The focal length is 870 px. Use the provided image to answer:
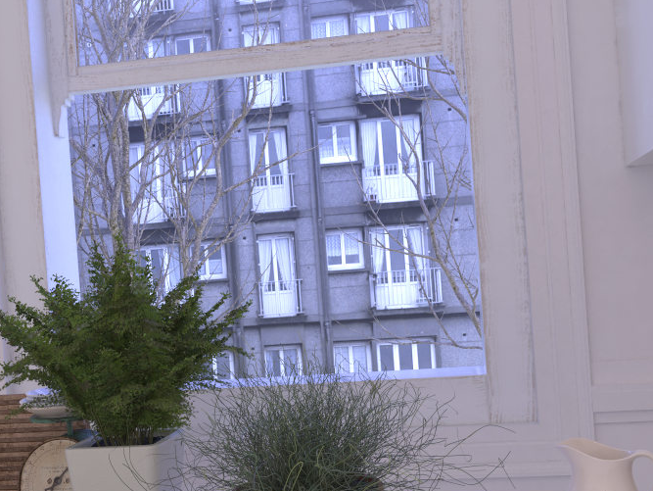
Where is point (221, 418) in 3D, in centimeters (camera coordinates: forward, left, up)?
(201, 24, -40)

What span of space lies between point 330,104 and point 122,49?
3.23 meters

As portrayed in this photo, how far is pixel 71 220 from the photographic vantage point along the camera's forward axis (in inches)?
88.4

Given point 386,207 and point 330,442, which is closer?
point 330,442

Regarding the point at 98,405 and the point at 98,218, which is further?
the point at 98,218

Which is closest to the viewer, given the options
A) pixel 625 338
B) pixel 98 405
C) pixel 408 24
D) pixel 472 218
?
pixel 98 405

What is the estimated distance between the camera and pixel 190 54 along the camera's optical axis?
7.05 ft

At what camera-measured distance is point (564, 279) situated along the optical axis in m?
1.87

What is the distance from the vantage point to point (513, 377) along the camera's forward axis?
1.91 metres

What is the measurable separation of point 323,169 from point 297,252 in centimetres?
53

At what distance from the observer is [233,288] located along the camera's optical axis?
5400 millimetres

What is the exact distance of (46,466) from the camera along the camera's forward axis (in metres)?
1.55

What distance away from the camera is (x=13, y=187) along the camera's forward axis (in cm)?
210

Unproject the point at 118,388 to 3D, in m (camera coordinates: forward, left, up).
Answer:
(1.41, 0.34, -0.23)

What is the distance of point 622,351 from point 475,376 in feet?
1.03

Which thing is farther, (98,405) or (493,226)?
(493,226)

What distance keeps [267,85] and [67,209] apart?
3322 mm

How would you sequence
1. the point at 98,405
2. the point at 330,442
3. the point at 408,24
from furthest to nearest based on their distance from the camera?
1. the point at 408,24
2. the point at 98,405
3. the point at 330,442

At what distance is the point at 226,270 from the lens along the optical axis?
5.41 m

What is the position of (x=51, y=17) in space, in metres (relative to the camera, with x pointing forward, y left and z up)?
(2.20, 0.69, 0.57)

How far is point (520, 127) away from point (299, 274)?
11.6 feet

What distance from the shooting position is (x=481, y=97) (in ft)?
6.38

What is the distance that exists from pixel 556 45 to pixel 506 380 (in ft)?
2.39
